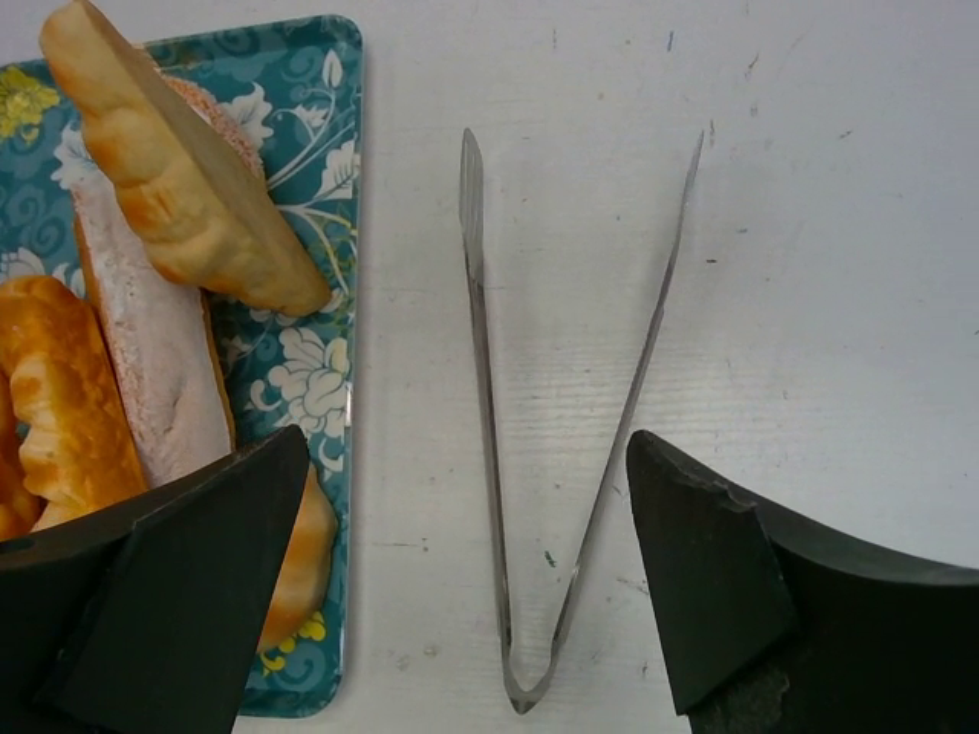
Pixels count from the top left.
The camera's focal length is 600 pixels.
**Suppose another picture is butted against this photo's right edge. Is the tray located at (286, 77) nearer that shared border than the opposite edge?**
No.

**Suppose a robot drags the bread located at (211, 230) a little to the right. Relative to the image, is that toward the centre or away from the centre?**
Toward the centre.

